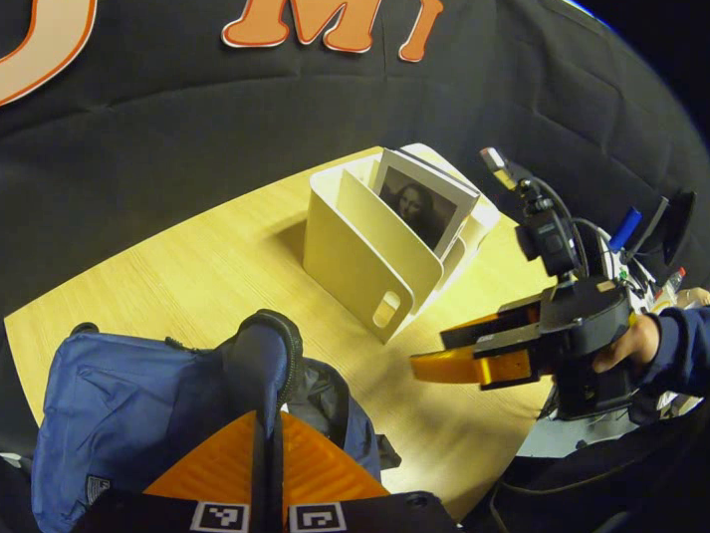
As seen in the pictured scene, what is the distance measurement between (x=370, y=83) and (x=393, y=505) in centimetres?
89.7

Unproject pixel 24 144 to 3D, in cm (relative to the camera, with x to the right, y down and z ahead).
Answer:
(-38.9, -19.6, 20.7)

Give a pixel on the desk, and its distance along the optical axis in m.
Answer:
(210, 272), 0.544 m

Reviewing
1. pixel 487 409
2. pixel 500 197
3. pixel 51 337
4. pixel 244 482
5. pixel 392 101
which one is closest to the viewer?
pixel 244 482

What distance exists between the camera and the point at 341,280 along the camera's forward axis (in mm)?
546

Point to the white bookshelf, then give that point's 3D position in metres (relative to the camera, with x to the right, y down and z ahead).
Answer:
[364, 258], at (0.015, -0.013, 0.474)

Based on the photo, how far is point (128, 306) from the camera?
17.46 inches

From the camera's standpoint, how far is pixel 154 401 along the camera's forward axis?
279 millimetres

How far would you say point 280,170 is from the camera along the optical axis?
0.73m

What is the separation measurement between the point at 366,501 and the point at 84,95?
49.7 centimetres

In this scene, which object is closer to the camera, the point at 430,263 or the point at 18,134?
the point at 18,134

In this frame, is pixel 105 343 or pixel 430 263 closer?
pixel 105 343

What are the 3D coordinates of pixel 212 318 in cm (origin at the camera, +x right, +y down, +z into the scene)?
(-23.3, 9.8, 48.2)

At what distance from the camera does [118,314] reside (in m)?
0.43

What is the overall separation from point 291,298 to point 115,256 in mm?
368

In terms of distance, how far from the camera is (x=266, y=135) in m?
0.60

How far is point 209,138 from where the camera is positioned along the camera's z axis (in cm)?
48.9

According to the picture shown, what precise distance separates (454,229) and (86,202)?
23.92 inches

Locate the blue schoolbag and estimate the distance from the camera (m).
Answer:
(120,411), 0.251 m

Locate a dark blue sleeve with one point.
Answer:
(688, 348)

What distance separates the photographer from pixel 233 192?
672 millimetres
